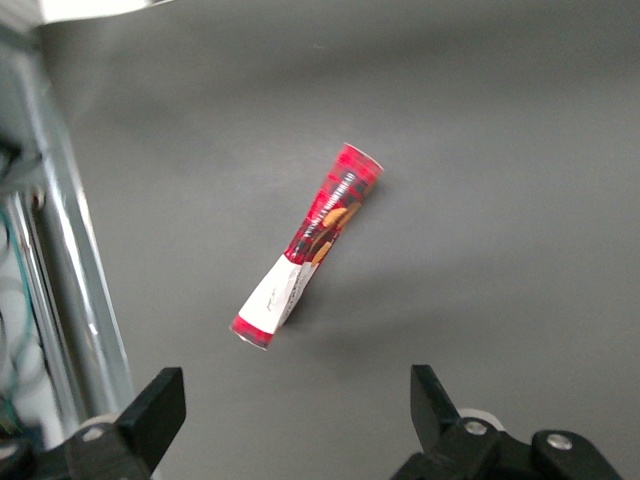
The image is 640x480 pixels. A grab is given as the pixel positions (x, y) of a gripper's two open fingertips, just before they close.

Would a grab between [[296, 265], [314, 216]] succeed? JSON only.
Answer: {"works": false, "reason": "too_narrow"}

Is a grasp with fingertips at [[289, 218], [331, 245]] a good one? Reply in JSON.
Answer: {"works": true}

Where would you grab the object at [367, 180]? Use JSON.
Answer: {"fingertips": [[283, 234], [318, 257]]}

